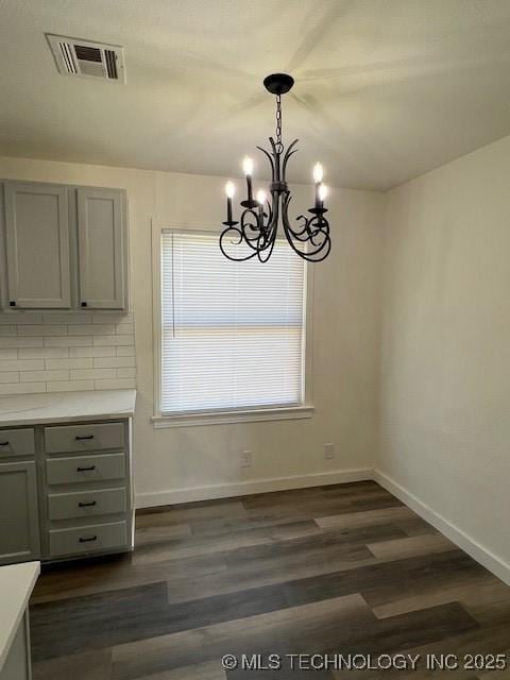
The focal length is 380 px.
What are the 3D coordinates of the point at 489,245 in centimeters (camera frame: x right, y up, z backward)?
(144, 58, -233)

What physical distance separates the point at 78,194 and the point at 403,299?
253cm

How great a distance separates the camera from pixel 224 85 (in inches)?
67.5

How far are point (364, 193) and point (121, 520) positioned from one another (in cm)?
312

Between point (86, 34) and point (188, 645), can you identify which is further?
point (188, 645)

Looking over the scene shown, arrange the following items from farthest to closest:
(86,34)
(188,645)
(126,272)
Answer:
(126,272)
(188,645)
(86,34)

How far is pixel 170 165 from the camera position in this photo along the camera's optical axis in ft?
8.89

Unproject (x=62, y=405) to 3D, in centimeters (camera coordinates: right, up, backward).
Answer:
(-124, -42, -245)

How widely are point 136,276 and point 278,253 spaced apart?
1.15m

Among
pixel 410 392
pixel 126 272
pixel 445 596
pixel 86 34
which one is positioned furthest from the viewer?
pixel 410 392

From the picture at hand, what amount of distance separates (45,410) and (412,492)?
2759mm

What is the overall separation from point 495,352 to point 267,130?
1.89m

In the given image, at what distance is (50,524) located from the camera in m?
2.29

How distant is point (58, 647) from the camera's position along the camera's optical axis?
177cm

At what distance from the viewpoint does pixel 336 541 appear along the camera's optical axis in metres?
2.59

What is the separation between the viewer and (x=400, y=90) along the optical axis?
68.8 inches

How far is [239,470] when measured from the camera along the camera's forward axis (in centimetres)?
320

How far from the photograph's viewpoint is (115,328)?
2.85m

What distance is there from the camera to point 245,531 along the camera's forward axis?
2.69 meters

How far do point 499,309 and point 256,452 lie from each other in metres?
2.08

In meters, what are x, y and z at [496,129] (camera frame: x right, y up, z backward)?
(1.36, 1.18, -2.13)

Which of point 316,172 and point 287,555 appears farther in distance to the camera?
point 287,555
